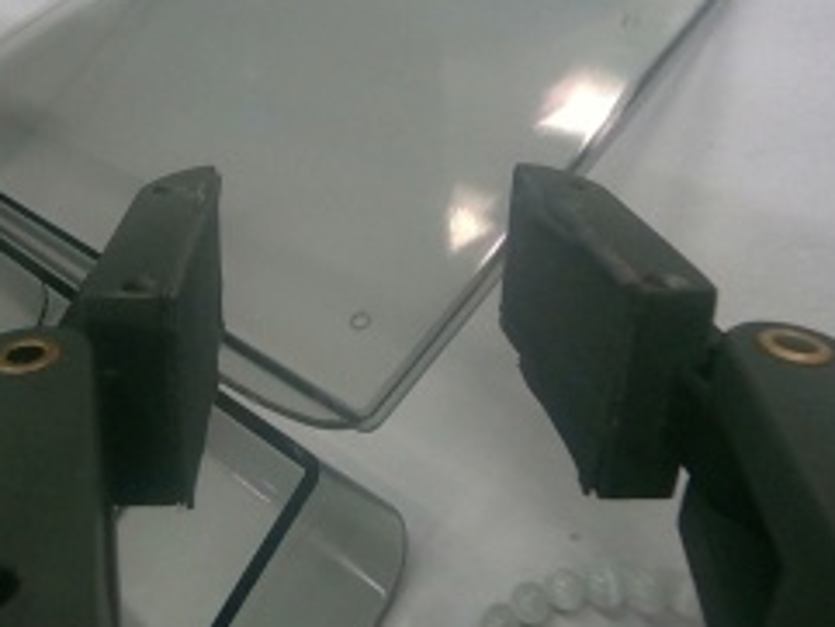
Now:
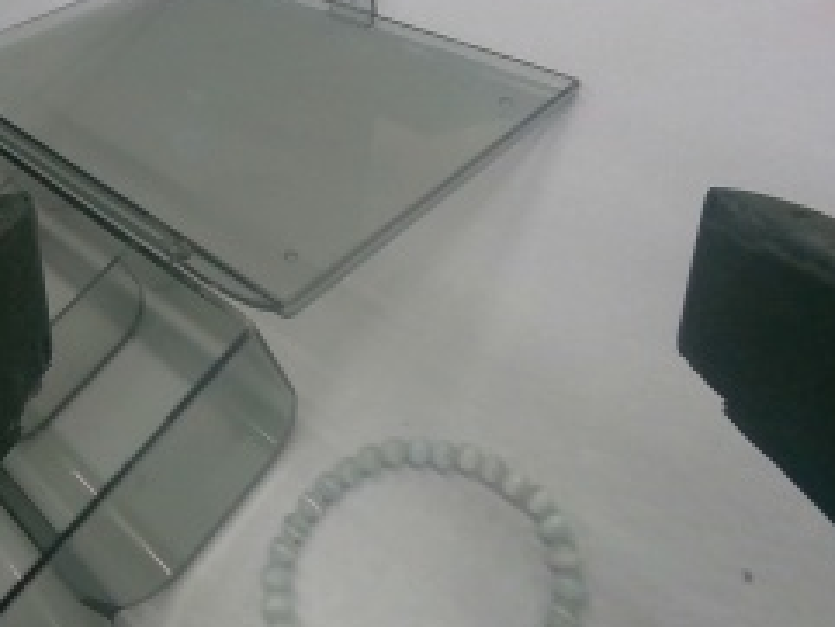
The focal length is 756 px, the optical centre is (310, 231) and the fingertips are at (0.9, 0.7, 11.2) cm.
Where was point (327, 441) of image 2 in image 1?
[461, 573]
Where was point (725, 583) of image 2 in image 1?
out of view
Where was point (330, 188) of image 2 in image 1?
[404, 190]
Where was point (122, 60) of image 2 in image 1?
[124, 62]
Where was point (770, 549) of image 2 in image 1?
out of view
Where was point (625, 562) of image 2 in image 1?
out of view
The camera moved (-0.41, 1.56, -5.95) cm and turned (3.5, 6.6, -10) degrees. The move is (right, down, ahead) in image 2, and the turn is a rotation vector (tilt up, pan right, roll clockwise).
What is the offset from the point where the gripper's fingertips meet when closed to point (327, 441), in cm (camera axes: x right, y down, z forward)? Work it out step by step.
Match in image 1: (461, 573)
Lens distortion: small
With the camera's turn undone = (461, 573) rotated by (-3.5, -6.6, 10) degrees = (309, 640)
Disparity in y = 640 - 441 = 199 px
Pixels from centre = 640 - 231 = 409 px
Depth = (focal length · move down - pixels from centre · move ahead) / disparity = (756 · 1.56 - 409 · (-5.95)) / 199 = (1179.36 - (-2433.55)) / 199 = 3612.91 / 199 = 18.2 cm
Right of the camera = (x - centre x) · depth / focal length = (327 - 310) · 18.2 / 756 = 0.4 cm
Down from the camera = (y - centre y) · depth / focal length = (441 - 231) · 18.2 / 756 = 5.1 cm
Offset = (right, down, depth) - fingertips = (0.4, 5.1, 18.2) - (0.9, 0.7, 11.2) = (-0.5, 4.4, 7.0) cm
Between the fingers? no
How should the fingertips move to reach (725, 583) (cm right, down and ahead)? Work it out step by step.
Match in image 1: out of view, so can't triangulate
Depth by eye ≈ 14.2 cm
Right of the camera = (x - centre x) · depth / focal length = (725 - 310) · 14.2 / 756 = 7.8 cm
Down from the camera = (y - centre y) · depth / focal length = (583 - 231) · 14.2 / 756 = 6.6 cm
Offset = (right, down, depth) - fingertips = (7.8, 6.6, 14.2) - (0.9, 0.7, 11.2) = (6.9, 5.9, 3.0) cm
Between the fingers? no
